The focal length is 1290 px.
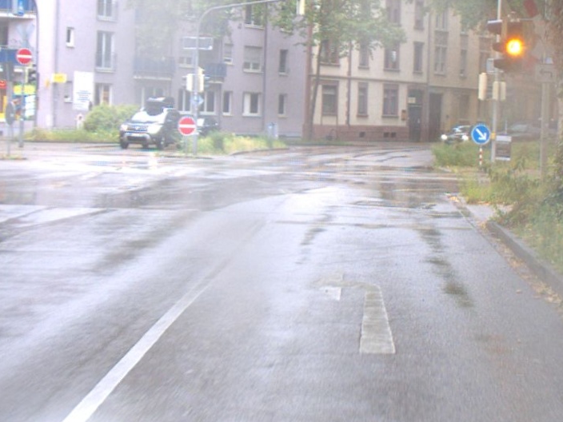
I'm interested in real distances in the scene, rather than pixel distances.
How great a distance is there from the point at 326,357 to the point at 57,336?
1.95 m

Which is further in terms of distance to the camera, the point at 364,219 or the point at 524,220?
the point at 364,219

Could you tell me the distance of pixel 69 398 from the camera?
7.23 metres

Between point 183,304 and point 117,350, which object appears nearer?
point 117,350

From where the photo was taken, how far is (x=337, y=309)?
10590mm

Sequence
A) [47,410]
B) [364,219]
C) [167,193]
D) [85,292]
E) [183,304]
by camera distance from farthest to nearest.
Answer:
[167,193]
[364,219]
[85,292]
[183,304]
[47,410]

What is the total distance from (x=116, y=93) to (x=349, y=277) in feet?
201

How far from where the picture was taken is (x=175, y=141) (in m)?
45.3

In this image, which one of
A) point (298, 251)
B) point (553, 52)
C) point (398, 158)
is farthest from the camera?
point (398, 158)

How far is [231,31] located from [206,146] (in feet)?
60.9

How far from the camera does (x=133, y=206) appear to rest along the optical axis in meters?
45.1

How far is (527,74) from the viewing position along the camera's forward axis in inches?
847

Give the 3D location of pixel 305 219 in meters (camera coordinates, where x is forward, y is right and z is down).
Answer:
(19.18, 0.36, 0.11)

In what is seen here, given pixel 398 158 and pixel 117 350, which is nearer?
pixel 117 350

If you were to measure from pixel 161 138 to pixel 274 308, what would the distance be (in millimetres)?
34961

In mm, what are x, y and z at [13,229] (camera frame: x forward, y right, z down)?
(50401, -10355, 684)

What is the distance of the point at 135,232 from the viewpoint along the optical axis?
45064 mm

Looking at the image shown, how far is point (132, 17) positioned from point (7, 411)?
67.9 meters

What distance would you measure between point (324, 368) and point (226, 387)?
0.86m

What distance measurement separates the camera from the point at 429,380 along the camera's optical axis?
308 inches

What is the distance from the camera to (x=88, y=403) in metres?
7.16

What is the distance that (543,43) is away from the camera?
21.5m

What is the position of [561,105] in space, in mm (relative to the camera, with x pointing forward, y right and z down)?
(21672, 4736, -1687)
